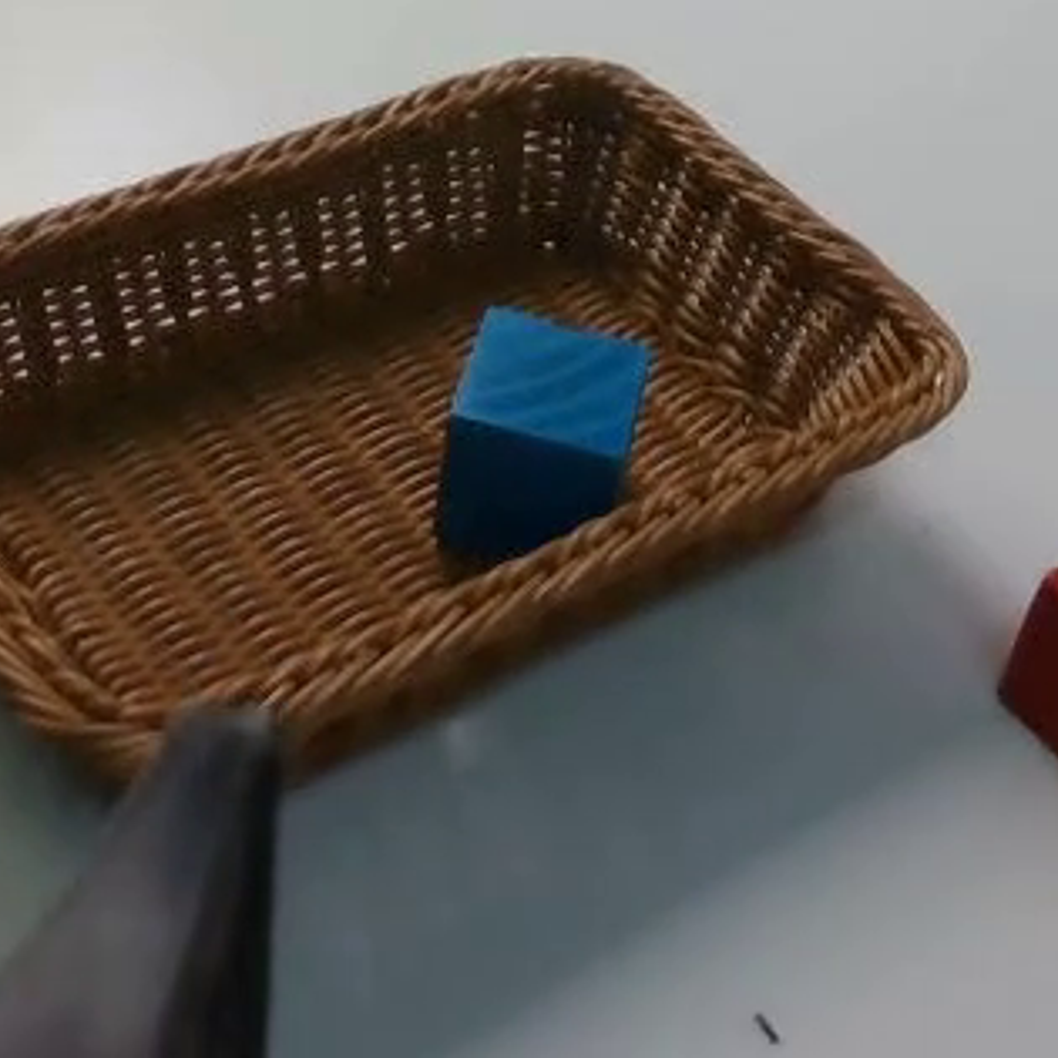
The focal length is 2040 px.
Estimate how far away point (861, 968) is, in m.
0.51
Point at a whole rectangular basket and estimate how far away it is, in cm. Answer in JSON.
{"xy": [142, 411], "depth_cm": 62.9}
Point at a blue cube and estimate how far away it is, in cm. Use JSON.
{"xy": [545, 404], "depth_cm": 56.3}
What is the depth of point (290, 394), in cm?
64.0
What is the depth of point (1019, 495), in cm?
64.3
